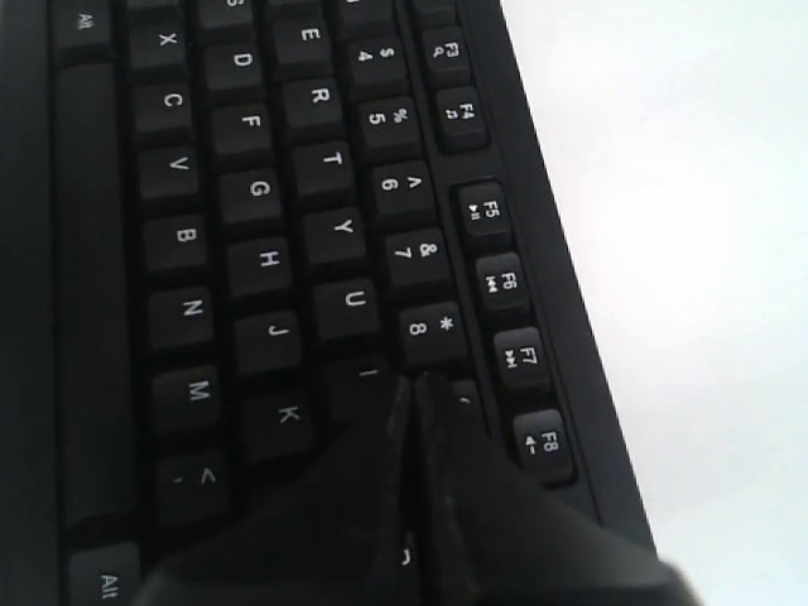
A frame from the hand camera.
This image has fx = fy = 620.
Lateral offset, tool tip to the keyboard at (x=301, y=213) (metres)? 0.027 metres left
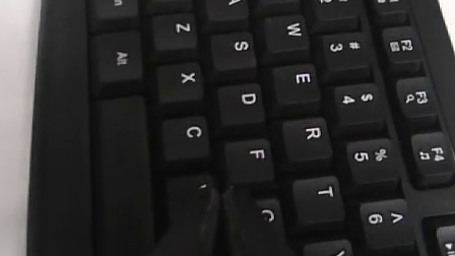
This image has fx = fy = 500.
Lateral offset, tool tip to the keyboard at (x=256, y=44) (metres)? 0.014 metres right
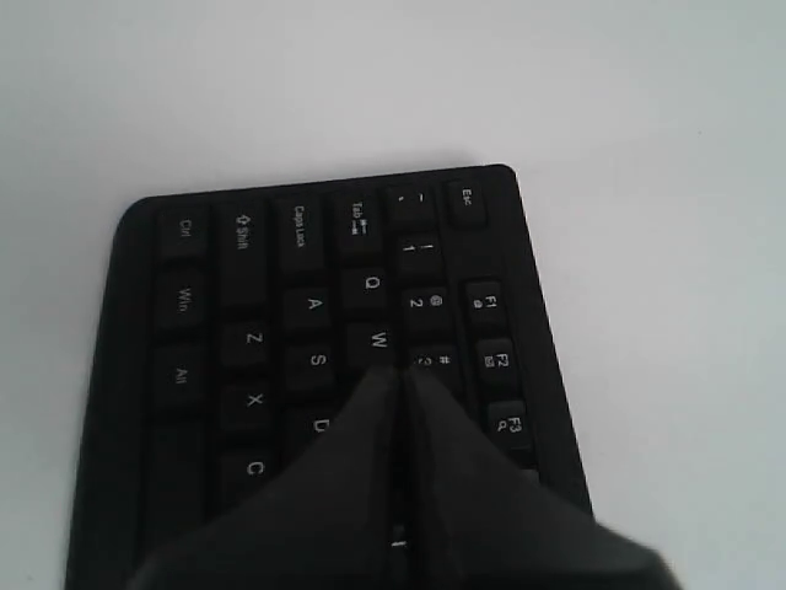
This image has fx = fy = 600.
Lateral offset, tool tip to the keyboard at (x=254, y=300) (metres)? 0.044 metres left
